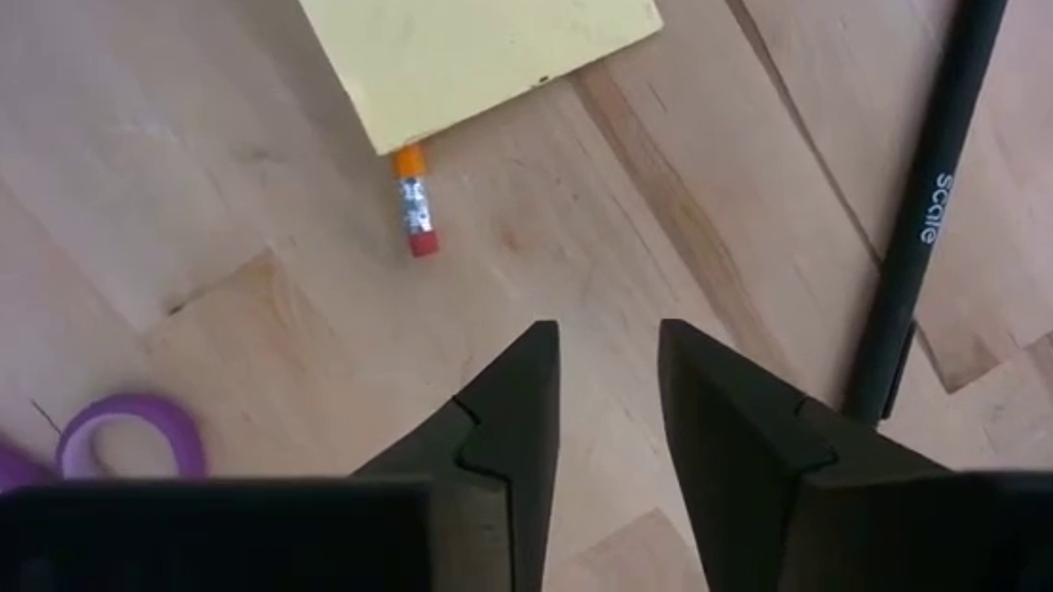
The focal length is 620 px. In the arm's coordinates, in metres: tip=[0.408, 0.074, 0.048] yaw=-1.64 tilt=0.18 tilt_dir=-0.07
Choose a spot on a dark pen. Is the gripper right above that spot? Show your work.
Dark pen: pixel (936, 177)
Spot straight below the gripper: (604, 287)
Error right in the picture ≈ 0.084 m
Error up in the picture ≈ 0.029 m
Picture right, in the arm's axes = (cos(yaw), sin(yaw)) = (cos(-1.64), sin(-1.64)) = (-0.069, -0.998)
Picture up, in the arm's axes = (-sin(yaw), cos(yaw)) = (0.998, -0.069)
Move = error right × picture right + error up × picture up = 0.084 × (-0.069, -0.998) + 0.029 × (0.998, -0.069) = (0.023, -0.086) m
New position = tip + move = (0.408, 0.074) + (0.023, -0.086) = (0.431, -0.012) m
Distance to move = √(0.023² + (-0.086)²) = 0.089 m
Lined up (within 0.02 m)? 0.089 ≥ 0.02, so no
